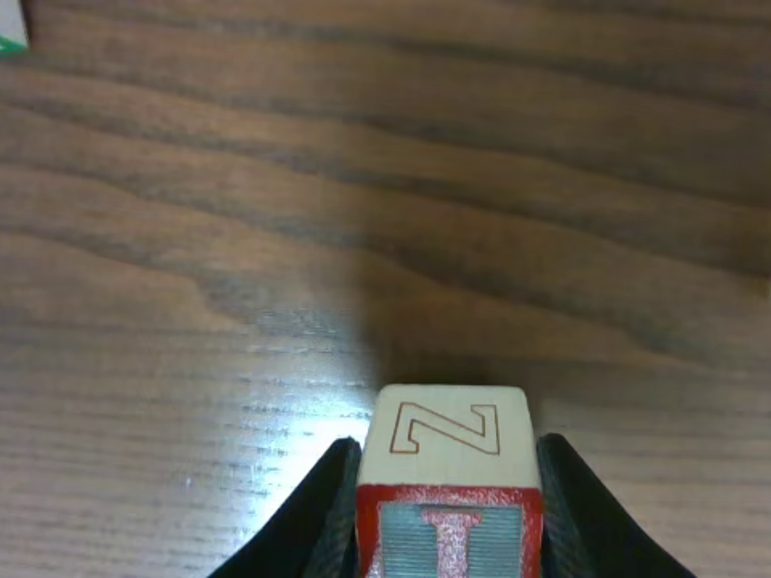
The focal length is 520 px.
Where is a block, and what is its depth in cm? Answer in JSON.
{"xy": [450, 482], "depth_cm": 7.7}
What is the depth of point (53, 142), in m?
0.110
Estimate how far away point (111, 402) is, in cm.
11.8
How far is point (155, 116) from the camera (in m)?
0.109
